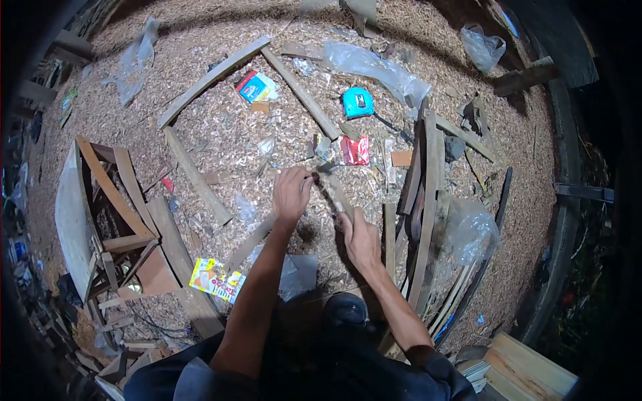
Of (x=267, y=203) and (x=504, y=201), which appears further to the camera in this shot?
(x=504, y=201)

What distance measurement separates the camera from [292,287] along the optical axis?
492 mm

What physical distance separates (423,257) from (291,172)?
1.260 ft

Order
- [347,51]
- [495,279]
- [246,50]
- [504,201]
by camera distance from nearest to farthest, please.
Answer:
[246,50] < [347,51] < [504,201] < [495,279]

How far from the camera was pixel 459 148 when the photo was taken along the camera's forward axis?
18.10 inches

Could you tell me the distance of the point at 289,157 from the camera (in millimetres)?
465

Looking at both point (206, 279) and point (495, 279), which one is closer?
point (206, 279)

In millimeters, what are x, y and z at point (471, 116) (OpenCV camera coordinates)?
(488, -265, 471)

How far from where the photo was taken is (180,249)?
1.445ft

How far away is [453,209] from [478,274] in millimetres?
333

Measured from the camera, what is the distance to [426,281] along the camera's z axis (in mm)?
456

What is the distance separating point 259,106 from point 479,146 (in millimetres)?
683

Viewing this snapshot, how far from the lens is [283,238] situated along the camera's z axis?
15.23 inches

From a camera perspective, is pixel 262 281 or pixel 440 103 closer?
pixel 262 281

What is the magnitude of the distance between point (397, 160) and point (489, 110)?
0.488 metres

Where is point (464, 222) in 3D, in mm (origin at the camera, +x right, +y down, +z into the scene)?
(293, 42, 328)

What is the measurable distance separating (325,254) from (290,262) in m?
0.089

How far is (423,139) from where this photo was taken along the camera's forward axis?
1.519 feet

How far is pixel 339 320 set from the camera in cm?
45.7

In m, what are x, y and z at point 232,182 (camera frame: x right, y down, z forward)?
(-0.194, -0.044, 0.453)

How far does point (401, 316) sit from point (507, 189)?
64.7cm

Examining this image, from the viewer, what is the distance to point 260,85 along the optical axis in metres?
0.434

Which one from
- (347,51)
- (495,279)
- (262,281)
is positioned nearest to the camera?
(262,281)
